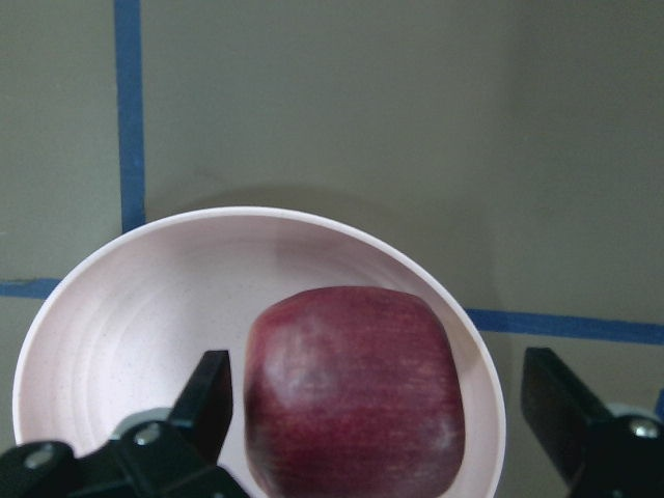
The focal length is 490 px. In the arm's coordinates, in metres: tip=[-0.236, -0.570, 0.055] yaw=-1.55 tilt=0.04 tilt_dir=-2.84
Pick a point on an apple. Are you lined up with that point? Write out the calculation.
Apple: at (354, 409)
Going straight down, the gripper lands at: (375, 364)
Error right in the picture ~ -0.008 m
Error up in the picture ~ 0.000 m
Picture right, in the arm's axes = (cos(yaw), sin(yaw)) = (cos(-1.55), sin(-1.55)) = (0.021, -1.000)
Picture up, in the arm's axes = (-sin(yaw), cos(yaw)) = (1.000, 0.021)
Move = error right * picture right + error up * picture up = -0.008 * (0.021, -1.000) + 0.000 * (1.000, 0.021) = (0.000, 0.008) m
Goal = tip + move = (-0.236, -0.570) + (0.000, 0.008) = (-0.236, -0.562) m
Length of the move = sqrt(0.000**2 + 0.008**2) = 0.008 m
Lined up (within 0.02 m)? 0.008 < 0.02, so yes
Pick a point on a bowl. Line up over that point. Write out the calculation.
Bowl: at (176, 289)
Going straight down, the gripper lands at: (375, 364)
Error right in the picture ~ -0.080 m
Error up in the picture ~ 0.012 m
Picture right, in the arm's axes = (cos(yaw), sin(yaw)) = (cos(-1.55), sin(-1.55)) = (0.021, -1.000)
Picture up, in the arm's axes = (-sin(yaw), cos(yaw)) = (1.000, 0.021)
Move = error right * picture right + error up * picture up = -0.080 * (0.021, -1.000) + 0.012 * (1.000, 0.021) = (0.010, 0.080) m
Goal = tip + move = (-0.236, -0.570) + (0.010, 0.080) = (-0.226, -0.490) m
Length of the move = sqrt(0.010**2 + 0.080**2) = 0.081 m
Lined up already (within 0.02 m)? 0.081 >= 0.02, so no
